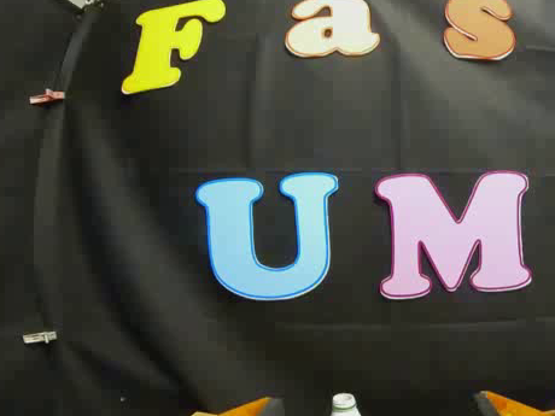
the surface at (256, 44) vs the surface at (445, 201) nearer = the surface at (445, 201)
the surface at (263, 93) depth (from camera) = 88.1 centimeters
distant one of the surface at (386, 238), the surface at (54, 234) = the surface at (54, 234)
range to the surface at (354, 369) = 78.9 centimeters
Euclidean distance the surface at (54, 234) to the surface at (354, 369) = 87.6 centimeters
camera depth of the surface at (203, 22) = 94.3 centimeters
